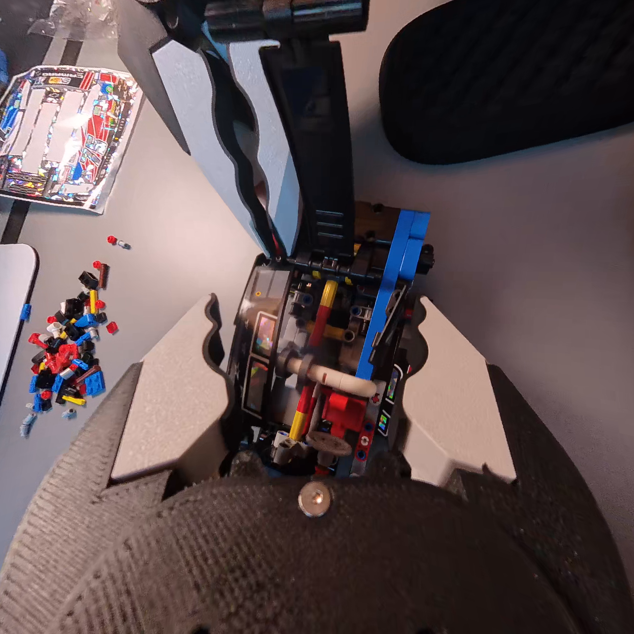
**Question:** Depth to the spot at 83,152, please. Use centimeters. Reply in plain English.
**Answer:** Its depth is about 28.7 cm.

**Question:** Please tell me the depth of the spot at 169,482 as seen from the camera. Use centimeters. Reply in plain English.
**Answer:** Depth: 5.6 cm.

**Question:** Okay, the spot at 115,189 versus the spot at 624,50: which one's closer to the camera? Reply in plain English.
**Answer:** The spot at 624,50, by the look of it.

